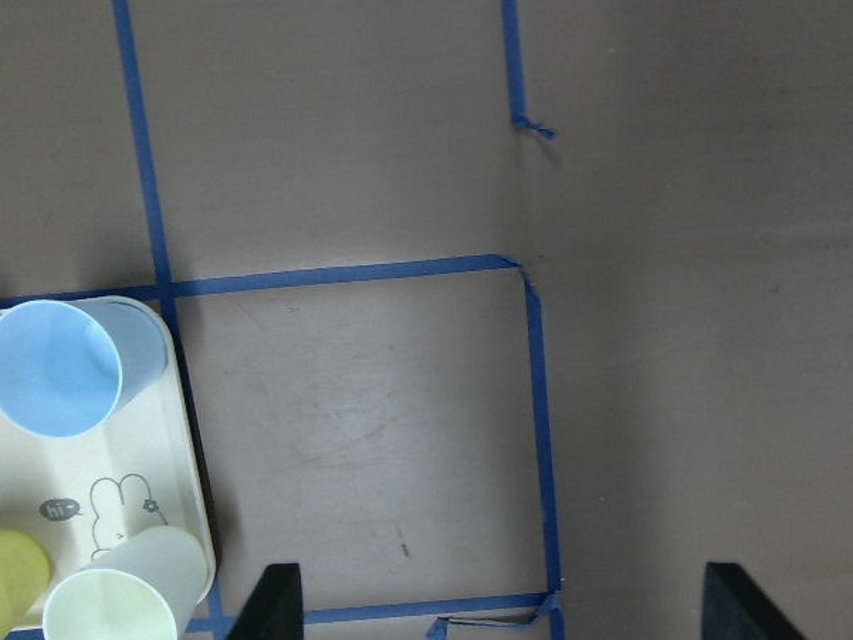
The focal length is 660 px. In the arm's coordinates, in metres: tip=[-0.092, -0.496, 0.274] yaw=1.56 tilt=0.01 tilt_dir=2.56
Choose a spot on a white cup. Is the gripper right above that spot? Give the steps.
White cup: at (118, 615)
Where the gripper would land: (476, 382)
Error right in the image ≈ -0.238 m
Error up in the image ≈ -0.148 m
Image right, in the arm's axes = (cos(yaw), sin(yaw)) = (cos(1.56), sin(1.56)) = (0.011, 1.000)
Image up, in the arm's axes = (-sin(yaw), cos(yaw)) = (-1.000, 0.011)
Move = error right * image right + error up * image up = -0.238 * (0.011, 1.000) + (-0.148) * (-1.000, 0.011) = (0.145, -0.240) m
New position = tip + move = (-0.092, -0.496) + (0.145, -0.240) = (0.053, -0.736) m
Distance to move = sqrt(0.145^2 + (-0.240)^2) = 0.280 m
Lined up (within 0.02 m)? 0.280 >= 0.02, so no
